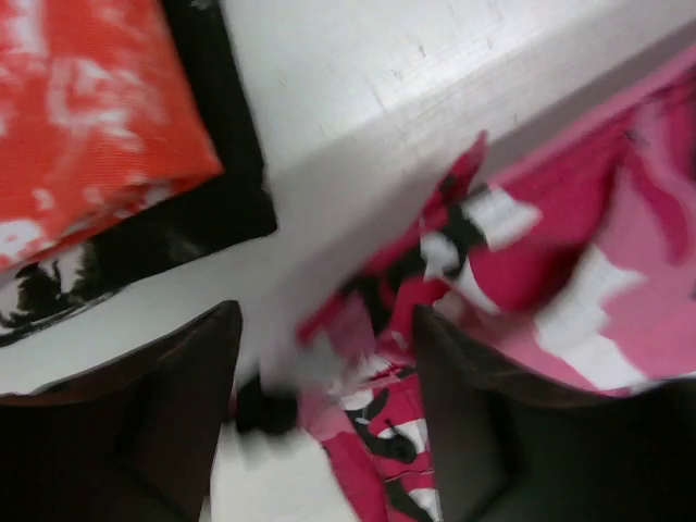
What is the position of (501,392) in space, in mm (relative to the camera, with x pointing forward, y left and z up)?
(72, -27, -22)

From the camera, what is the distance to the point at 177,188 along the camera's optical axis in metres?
0.173

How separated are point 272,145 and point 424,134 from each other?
8.5 cm

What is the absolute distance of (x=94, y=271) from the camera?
195 millimetres

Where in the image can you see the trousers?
(587, 273)

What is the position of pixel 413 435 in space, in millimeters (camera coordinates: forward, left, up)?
(259, -43, -106)

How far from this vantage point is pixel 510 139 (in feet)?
0.772

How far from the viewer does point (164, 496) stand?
88 mm

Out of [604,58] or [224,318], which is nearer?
[224,318]

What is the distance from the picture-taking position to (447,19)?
0.223 m

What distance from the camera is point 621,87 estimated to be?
0.227 metres

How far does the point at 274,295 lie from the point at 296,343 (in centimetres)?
3.3

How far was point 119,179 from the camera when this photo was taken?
124 millimetres

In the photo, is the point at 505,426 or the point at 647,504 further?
the point at 505,426

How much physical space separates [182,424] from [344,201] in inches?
6.67

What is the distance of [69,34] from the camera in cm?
12.1

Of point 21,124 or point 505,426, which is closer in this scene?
point 505,426

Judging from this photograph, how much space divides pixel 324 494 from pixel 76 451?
0.881ft
